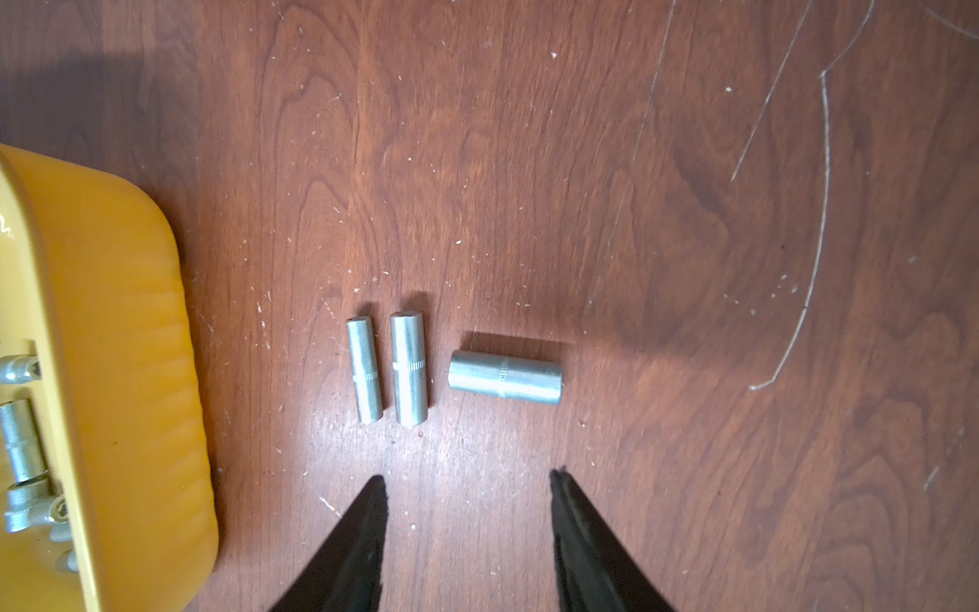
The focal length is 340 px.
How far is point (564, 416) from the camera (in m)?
0.15
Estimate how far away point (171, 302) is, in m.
0.17
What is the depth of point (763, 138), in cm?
12.9
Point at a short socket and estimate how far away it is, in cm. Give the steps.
Location: (406, 322)
Endpoints: (405, 312), (413, 426)
Span in pixels = sqrt((413 - 405)**2 + (426 - 312)**2) = 114 px
Physical span ~ 4.9 cm
Distance = focal length * physical span / span in pixels = 340 * 4.9 / 114 = 14.6 cm
